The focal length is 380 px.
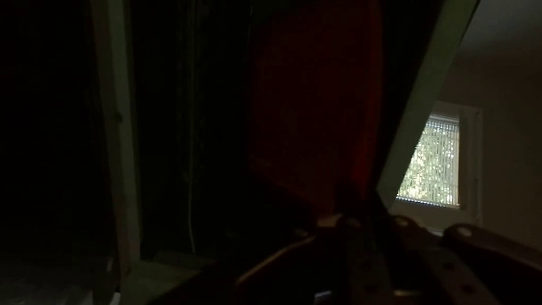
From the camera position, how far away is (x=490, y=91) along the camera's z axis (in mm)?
2283

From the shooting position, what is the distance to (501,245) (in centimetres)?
11.0

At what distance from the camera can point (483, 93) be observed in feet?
7.495

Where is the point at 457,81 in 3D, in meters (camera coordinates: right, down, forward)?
(1.136, -0.435, 2.308)

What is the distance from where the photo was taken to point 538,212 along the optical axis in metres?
2.133

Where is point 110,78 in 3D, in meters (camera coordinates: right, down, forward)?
(-0.085, -0.039, 0.208)

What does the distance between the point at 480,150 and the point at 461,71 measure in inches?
19.65

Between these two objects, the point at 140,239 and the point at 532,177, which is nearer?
the point at 140,239

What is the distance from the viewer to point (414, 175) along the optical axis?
2.352 metres

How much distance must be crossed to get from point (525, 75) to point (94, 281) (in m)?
2.671

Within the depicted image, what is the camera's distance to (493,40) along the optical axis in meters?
2.060

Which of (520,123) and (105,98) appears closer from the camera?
(105,98)

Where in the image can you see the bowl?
[312,104]

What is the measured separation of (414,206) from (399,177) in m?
2.242

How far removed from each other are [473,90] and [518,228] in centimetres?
84.2

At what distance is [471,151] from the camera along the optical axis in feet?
7.301

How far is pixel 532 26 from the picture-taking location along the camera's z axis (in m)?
1.920

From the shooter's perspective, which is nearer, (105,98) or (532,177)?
(105,98)
